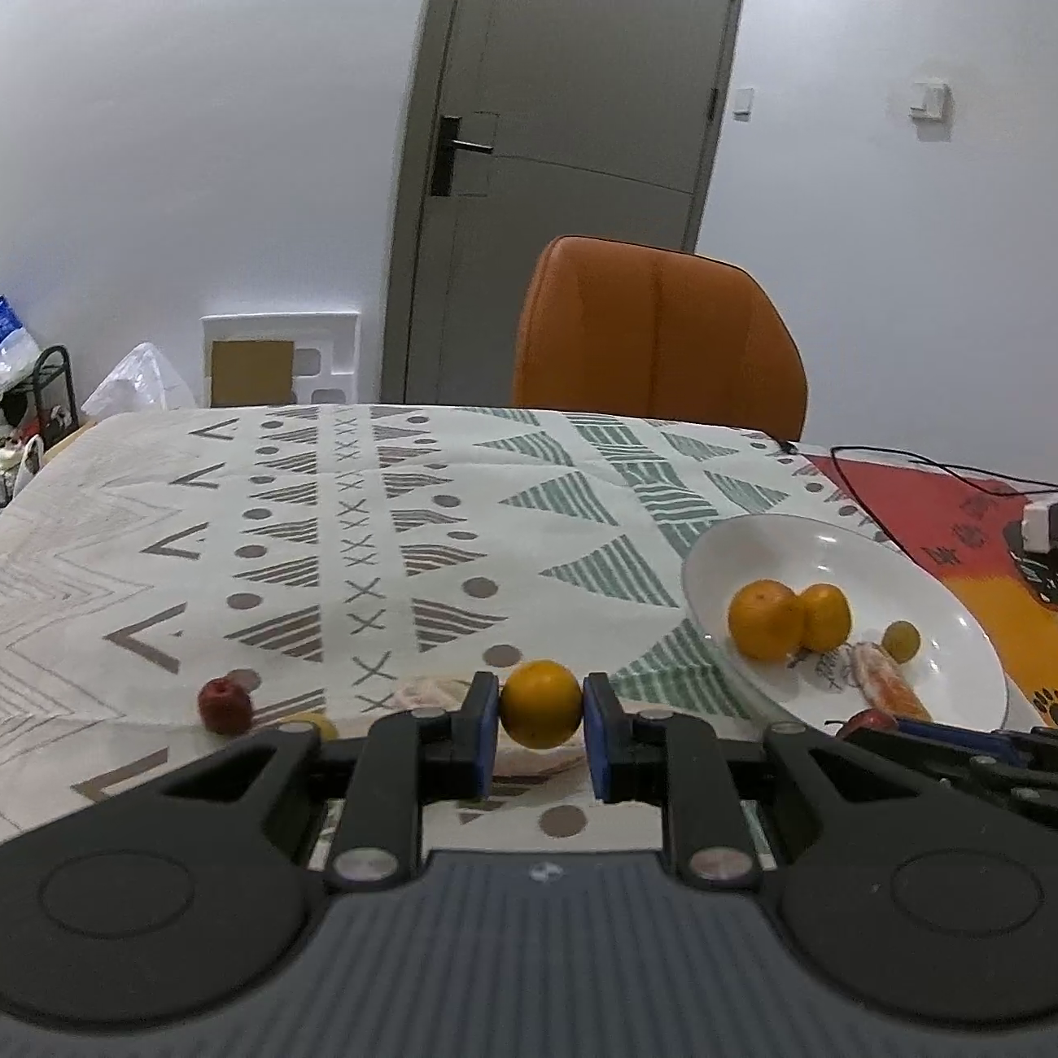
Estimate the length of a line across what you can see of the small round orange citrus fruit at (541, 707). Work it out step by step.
True size ~ 2.1 cm
Edges: (541, 659), (541, 749)
Apparent size = 749 - 659 = 90 px
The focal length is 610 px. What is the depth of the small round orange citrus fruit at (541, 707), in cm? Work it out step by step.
Depth = focal length * true size / apparent size = 610 * 2.1 / 90 = 14.2 cm
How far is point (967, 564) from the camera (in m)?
0.477
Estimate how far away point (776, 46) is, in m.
1.128
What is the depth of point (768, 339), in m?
0.845
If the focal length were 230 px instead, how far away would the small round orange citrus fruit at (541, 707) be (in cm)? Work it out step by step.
Depth = focal length * true size / apparent size = 230 * 2.1 / 90 = 5.4 cm
